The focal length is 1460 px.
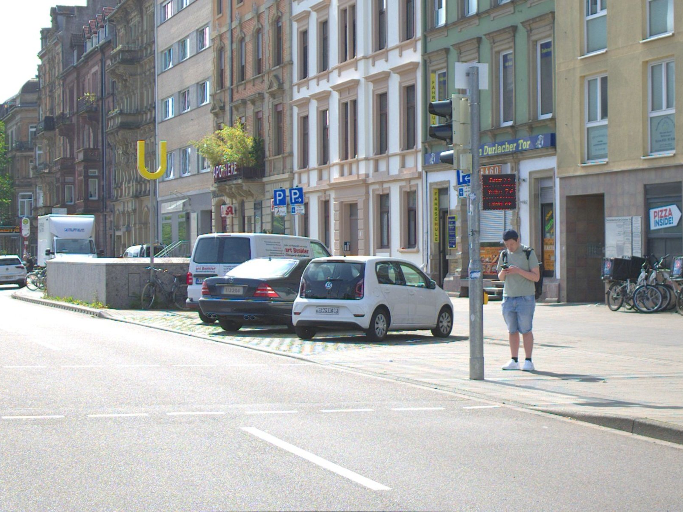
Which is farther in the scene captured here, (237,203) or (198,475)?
(237,203)

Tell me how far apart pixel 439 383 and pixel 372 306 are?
8.90 meters

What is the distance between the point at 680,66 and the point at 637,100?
2.13m

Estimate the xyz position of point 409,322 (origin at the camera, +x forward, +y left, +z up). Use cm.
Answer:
(2620, -121, -118)

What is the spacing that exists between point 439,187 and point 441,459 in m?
37.4

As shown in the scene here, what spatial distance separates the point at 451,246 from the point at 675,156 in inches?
554

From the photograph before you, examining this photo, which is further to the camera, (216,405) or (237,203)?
(237,203)

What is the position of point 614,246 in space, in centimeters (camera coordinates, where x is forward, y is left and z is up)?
(3666, -683, 24)

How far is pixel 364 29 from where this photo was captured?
5411cm

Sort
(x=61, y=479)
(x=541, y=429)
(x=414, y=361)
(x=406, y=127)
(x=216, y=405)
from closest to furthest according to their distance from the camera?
(x=61, y=479), (x=541, y=429), (x=216, y=405), (x=414, y=361), (x=406, y=127)

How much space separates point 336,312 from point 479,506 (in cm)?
1704

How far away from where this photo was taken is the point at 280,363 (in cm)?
1969

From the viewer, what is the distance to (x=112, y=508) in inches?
327

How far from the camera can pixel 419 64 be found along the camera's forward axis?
4899 centimetres

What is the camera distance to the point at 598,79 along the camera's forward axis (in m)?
37.4

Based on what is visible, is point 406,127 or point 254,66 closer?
point 406,127

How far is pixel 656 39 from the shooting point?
1372 inches

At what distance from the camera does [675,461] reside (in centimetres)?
1050

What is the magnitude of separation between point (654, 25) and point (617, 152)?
10.8ft

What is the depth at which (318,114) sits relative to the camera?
5957cm

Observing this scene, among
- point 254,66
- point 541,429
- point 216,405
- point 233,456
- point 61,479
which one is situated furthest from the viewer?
point 254,66

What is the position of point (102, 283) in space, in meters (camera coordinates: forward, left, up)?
(42.41, 6.94, -0.81)

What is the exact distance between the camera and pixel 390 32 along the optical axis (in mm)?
52013
